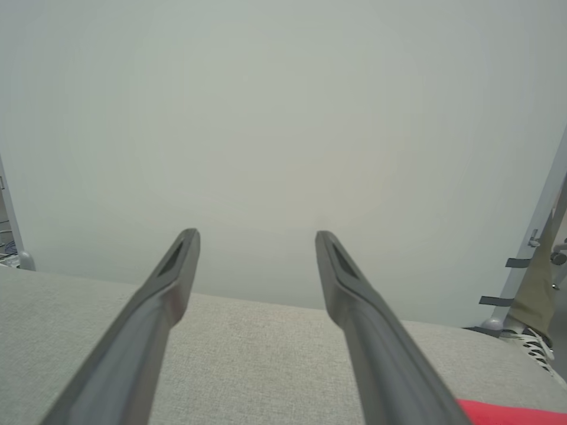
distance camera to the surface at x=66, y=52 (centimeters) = 53.5
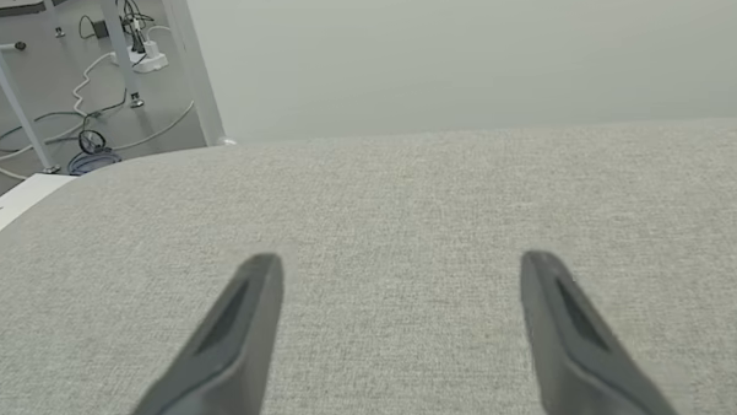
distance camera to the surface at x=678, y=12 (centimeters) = 58.8
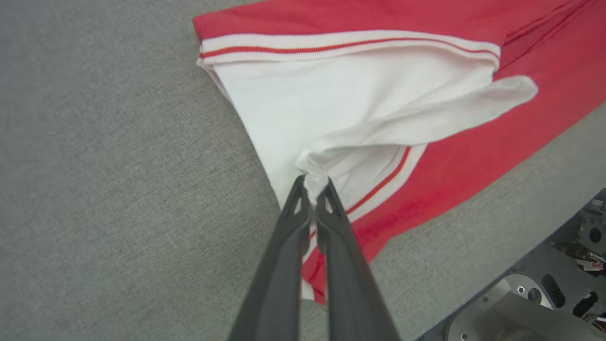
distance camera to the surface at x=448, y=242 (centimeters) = 17.2
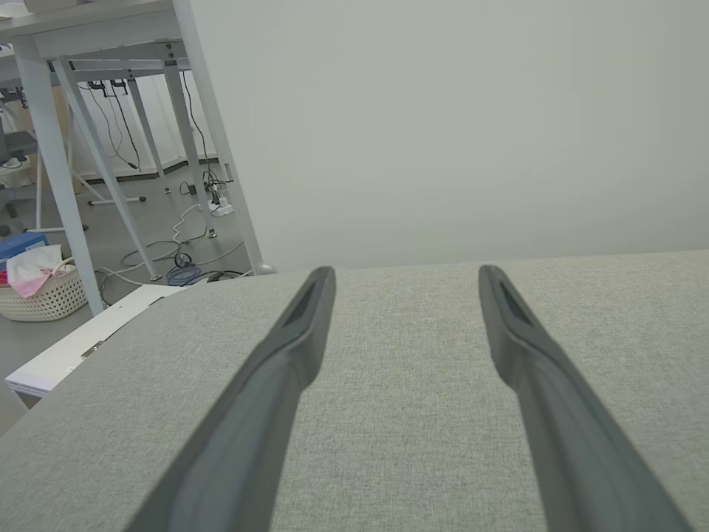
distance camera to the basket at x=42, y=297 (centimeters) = 119.9
